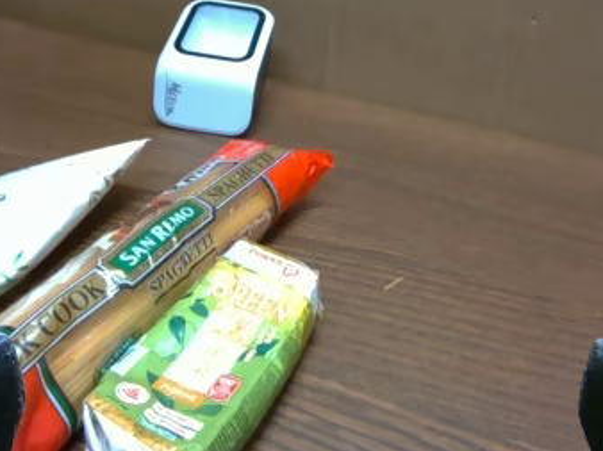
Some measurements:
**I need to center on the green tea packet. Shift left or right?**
left

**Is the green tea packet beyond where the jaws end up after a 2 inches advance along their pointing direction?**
yes

